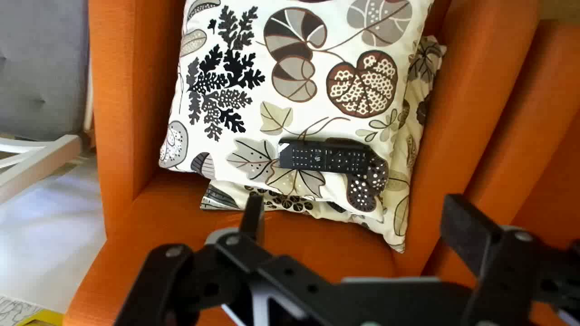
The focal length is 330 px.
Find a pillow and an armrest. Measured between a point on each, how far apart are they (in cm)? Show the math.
Pillow: at (294, 102), depth ≈ 55.1 cm
Armrest: at (113, 113), depth ≈ 61.2 cm
Gap in the image plane ≈ 33.2 cm
Depth gap = 61.2 - 55.1 = 6.1 cm
Total distance = √(gap in the image plane² + depth gap²) = √(33.2² + 6.1²) = 33.8 cm
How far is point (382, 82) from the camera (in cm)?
51.9
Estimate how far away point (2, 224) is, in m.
0.83
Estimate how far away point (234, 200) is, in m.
0.66
